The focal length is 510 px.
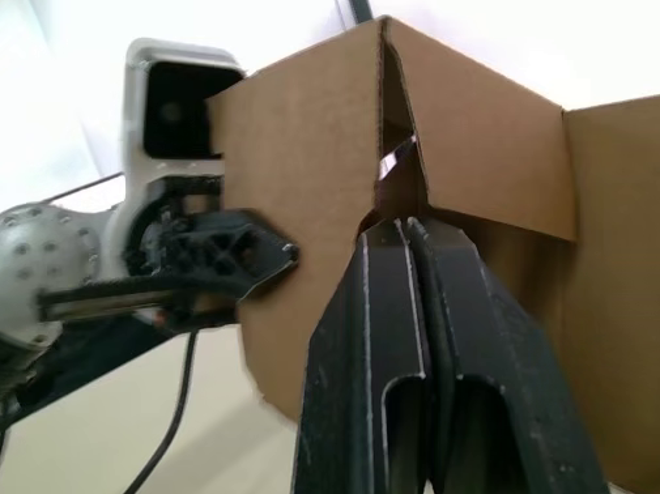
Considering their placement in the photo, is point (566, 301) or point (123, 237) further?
point (123, 237)

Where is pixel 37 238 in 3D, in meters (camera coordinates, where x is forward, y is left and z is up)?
(0.245, 0.136, 0.004)

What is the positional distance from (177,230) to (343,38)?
0.339 feet

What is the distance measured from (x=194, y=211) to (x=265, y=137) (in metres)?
0.064

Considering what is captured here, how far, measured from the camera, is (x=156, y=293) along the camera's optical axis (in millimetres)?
176

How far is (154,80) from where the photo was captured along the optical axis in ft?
0.622

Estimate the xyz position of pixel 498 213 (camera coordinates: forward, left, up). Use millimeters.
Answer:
(109, -37, 7)

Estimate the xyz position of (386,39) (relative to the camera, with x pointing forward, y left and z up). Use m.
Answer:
(0.097, -0.011, 0.040)

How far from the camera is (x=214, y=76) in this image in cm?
19.8

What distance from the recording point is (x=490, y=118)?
11.1 centimetres

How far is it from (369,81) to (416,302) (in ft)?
0.163

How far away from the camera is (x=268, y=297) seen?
0.475 feet

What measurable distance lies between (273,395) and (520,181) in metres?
0.090

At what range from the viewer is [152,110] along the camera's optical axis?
7.64 inches

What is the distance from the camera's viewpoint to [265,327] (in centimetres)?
14.9

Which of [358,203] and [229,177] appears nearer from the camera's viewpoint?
[358,203]

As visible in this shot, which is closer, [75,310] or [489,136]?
[489,136]

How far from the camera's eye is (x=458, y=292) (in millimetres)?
67

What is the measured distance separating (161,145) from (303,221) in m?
0.101

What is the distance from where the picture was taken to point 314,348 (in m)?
0.069

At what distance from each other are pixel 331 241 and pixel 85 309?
0.333ft
